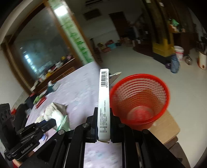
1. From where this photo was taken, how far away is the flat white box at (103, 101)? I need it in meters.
Maybe 0.100 meters.
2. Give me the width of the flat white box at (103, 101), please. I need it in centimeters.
I'd put it at 1.4 centimeters.
